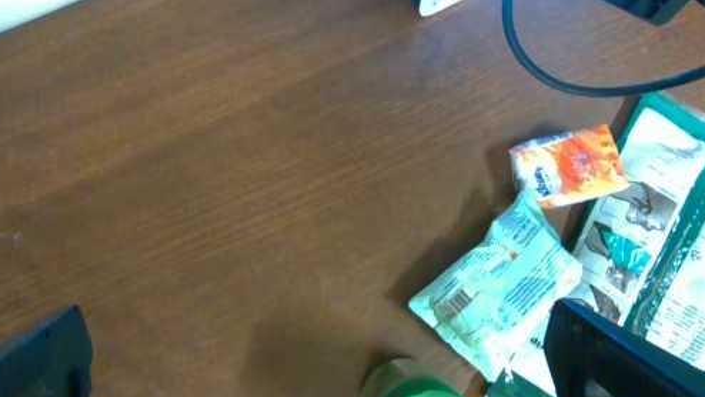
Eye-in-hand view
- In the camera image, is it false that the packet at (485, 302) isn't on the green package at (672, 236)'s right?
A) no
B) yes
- A
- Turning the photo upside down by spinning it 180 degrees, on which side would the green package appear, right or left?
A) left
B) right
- A
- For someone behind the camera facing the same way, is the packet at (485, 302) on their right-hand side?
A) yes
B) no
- A
